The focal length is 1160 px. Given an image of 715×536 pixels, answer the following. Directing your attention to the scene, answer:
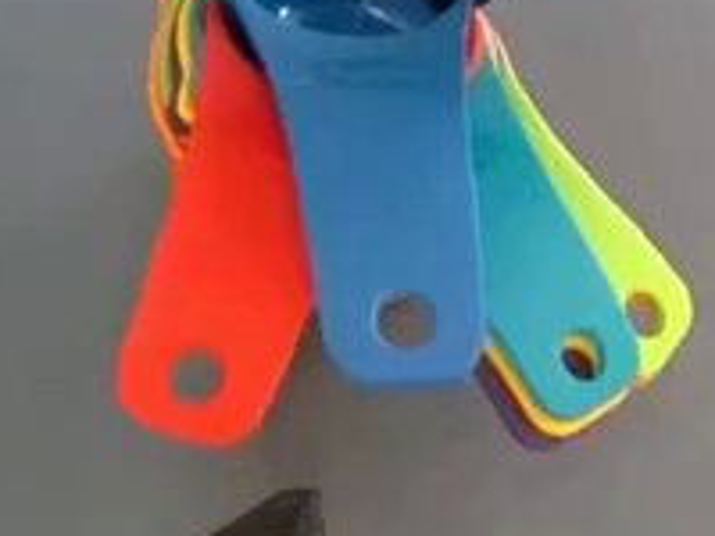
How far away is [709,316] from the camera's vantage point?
12.53 inches

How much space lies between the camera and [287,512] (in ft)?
0.327

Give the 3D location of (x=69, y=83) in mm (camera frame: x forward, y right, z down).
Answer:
(344, -79, -51)

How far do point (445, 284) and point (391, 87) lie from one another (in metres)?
0.041

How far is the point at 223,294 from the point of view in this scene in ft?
0.772

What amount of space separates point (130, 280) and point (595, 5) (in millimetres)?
168

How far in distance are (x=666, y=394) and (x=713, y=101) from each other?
0.102 meters

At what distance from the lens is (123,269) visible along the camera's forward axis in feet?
1.034

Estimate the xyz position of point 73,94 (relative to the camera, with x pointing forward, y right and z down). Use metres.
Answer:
(0.342, -0.078, -0.047)

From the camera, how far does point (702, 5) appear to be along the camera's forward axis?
0.373 metres

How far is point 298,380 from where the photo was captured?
0.302 meters

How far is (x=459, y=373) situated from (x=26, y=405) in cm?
12.0

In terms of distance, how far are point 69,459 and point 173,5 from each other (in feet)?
0.360

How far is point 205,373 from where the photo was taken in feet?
0.771

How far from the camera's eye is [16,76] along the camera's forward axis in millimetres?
344

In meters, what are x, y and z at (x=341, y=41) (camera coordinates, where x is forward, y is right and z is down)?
(0.242, -0.002, -0.045)

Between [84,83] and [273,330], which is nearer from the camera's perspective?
[273,330]

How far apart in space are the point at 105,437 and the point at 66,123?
0.094 meters

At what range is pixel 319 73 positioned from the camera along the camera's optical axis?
24.0 cm
